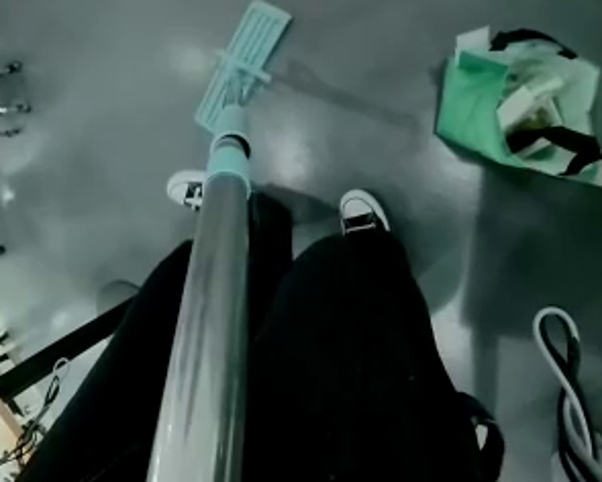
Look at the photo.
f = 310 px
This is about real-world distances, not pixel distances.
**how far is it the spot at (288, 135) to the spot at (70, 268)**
1297mm

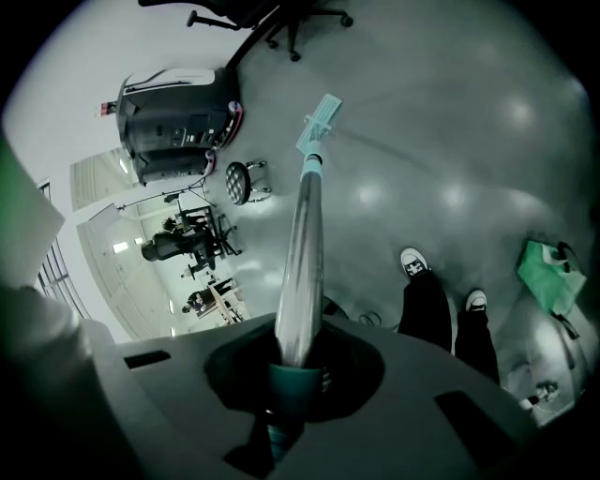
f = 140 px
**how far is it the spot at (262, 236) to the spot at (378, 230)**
1085mm

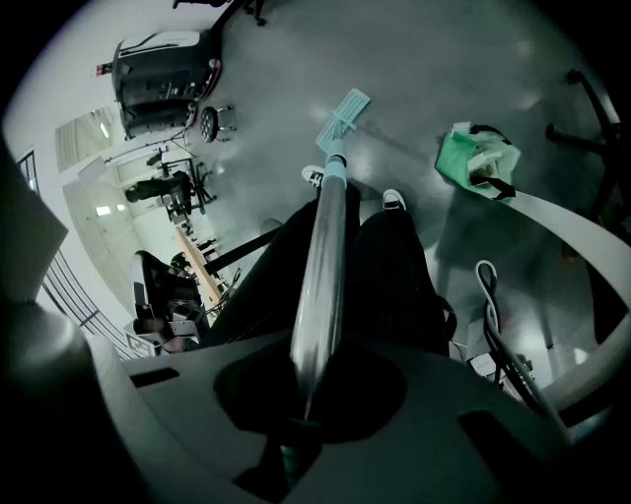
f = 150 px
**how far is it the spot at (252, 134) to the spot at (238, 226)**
1222mm

